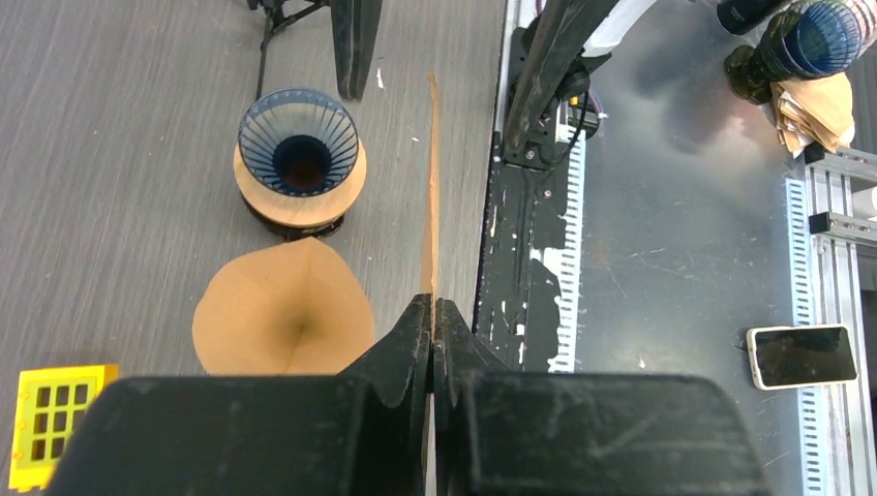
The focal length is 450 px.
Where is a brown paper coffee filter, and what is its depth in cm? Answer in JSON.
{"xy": [284, 319], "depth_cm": 34.0}
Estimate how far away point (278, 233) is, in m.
0.49
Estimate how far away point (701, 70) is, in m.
0.68
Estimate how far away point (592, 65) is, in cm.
48.1
